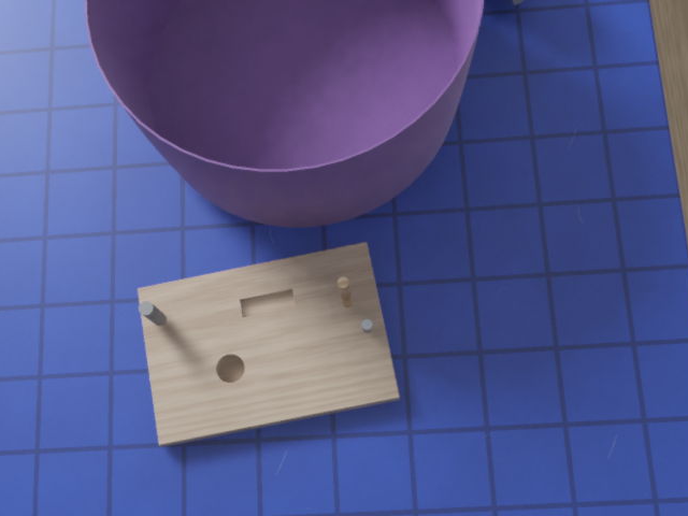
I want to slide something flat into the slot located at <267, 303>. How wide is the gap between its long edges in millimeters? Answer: 10 millimetres.
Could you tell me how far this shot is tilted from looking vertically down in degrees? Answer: 15 degrees.
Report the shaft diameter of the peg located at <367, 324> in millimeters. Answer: 6 millimetres.
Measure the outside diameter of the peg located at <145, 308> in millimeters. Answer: 8 millimetres.
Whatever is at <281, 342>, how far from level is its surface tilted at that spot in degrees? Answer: 0 degrees.
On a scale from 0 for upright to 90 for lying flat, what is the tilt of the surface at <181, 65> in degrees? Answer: 90 degrees.
